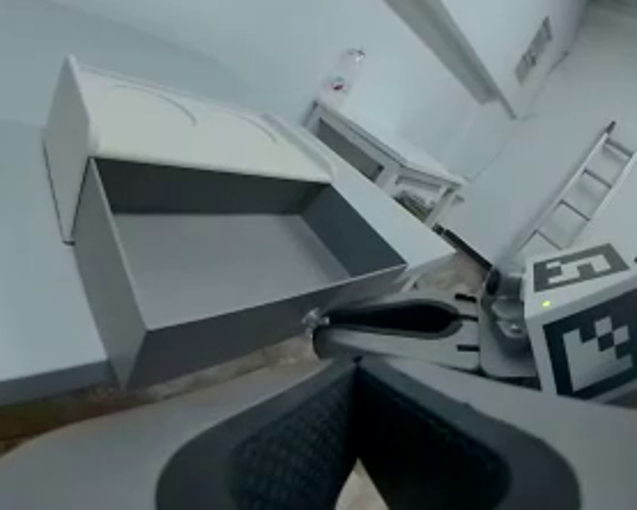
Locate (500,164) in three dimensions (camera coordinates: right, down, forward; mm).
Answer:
(1858, -901, 3166)

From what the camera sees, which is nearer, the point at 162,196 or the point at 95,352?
the point at 95,352

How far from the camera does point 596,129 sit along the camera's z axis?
2.490 metres

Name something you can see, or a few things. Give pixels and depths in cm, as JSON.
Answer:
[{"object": "drawer", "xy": [215, 258], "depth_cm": 26.9}]

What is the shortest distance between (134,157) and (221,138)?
10.0cm

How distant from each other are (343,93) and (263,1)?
0.570 meters

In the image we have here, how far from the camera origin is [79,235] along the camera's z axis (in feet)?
0.623

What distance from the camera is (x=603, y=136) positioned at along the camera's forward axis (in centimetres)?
239.7

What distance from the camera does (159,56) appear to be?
72.9 cm

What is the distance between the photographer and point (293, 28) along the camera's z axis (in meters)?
1.177

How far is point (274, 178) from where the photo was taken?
29.7 cm

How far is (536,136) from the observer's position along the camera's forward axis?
2.885m

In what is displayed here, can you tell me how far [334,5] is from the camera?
3.917 feet

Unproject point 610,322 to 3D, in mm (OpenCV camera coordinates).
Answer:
(135, 37, 131)

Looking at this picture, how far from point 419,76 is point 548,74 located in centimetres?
205.5

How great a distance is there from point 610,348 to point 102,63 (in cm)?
72.9

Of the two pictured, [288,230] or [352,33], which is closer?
[288,230]
